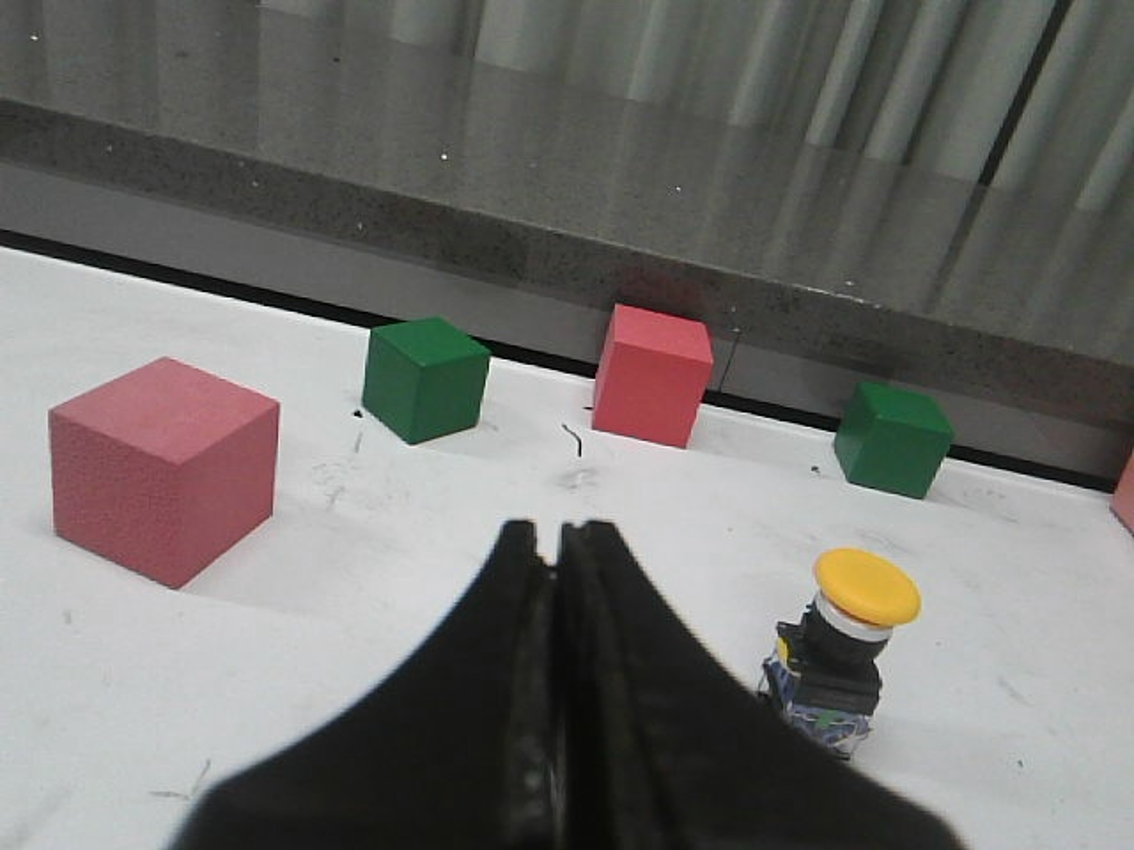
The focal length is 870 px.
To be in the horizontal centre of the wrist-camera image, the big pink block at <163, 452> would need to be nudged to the right.
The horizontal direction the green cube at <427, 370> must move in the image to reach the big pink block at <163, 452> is left.
